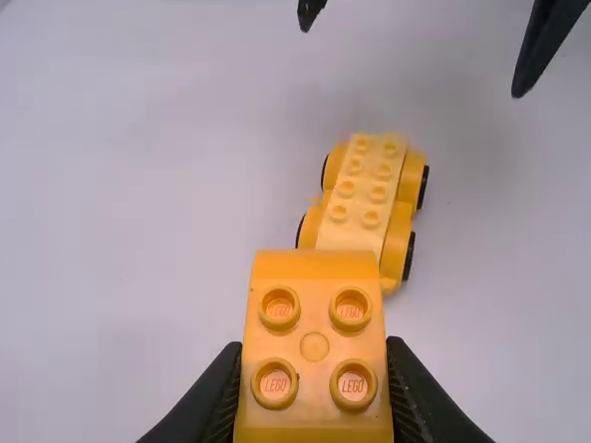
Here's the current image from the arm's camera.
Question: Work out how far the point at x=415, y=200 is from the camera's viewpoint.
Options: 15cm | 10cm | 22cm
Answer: 22cm

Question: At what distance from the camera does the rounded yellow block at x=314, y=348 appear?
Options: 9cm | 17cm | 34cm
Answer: 9cm

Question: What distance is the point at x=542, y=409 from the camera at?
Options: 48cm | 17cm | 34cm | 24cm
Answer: 17cm

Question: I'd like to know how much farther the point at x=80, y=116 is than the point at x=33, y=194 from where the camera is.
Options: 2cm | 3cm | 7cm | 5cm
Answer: 5cm

